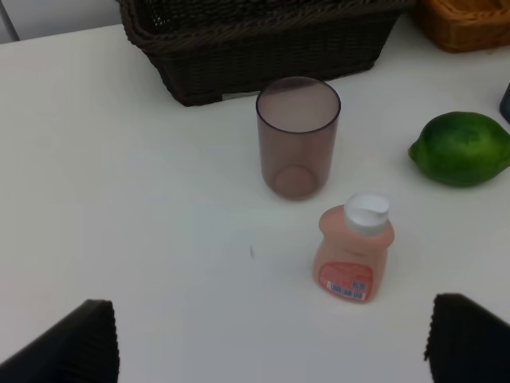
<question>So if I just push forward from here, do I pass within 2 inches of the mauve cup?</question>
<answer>yes</answer>
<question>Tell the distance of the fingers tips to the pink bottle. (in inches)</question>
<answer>8.5 inches</answer>
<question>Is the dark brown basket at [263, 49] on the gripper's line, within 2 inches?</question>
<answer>yes</answer>
